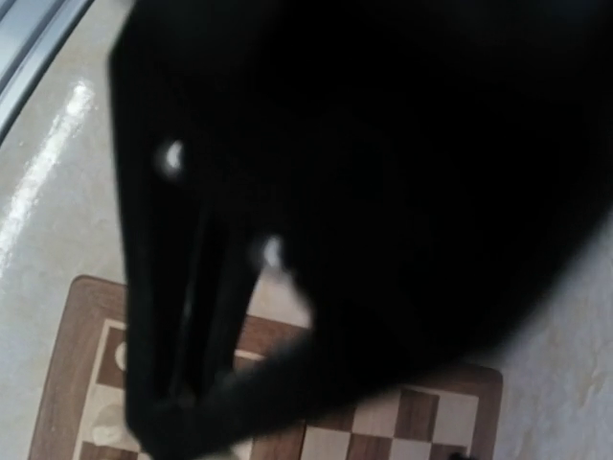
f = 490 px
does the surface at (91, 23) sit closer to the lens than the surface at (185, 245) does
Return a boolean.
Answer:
False
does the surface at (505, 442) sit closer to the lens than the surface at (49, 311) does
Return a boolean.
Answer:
False
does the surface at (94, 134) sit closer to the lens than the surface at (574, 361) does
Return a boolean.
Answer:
True
